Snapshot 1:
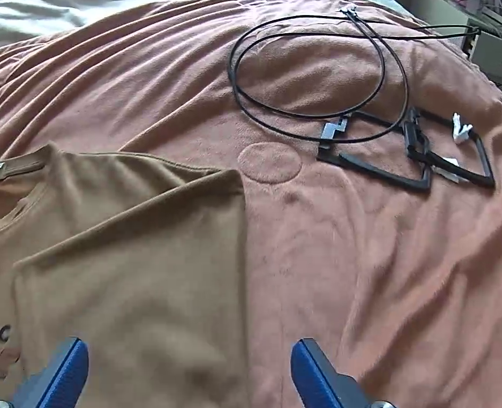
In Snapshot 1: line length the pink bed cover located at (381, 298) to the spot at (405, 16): 58.2 cm
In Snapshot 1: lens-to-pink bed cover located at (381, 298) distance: 21.1 cm
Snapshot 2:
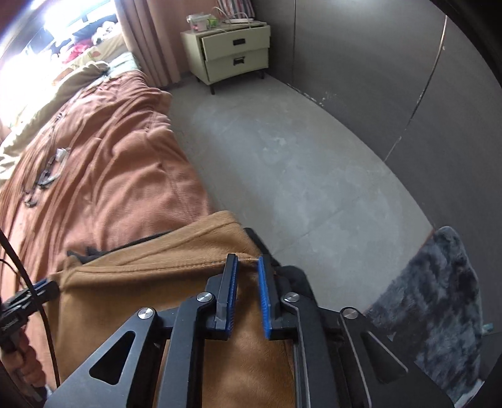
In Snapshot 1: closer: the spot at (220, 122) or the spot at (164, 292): The spot at (164, 292)
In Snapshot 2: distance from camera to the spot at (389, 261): 63.5 cm
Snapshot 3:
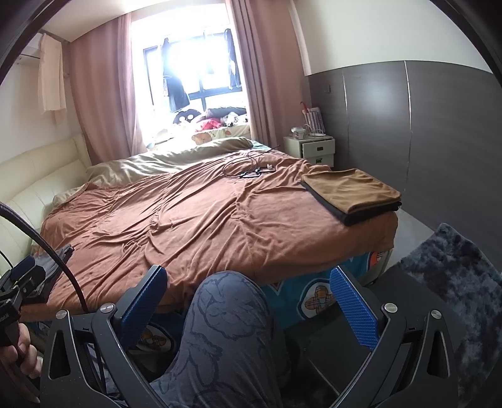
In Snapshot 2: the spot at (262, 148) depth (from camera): 92.6 cm
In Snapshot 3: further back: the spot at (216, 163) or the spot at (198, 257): The spot at (216, 163)
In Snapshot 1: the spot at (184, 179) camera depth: 28.4 cm
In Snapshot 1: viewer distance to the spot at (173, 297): 21.0 cm
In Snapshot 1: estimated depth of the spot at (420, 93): 35.3 cm
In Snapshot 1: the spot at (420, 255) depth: 23.6 cm
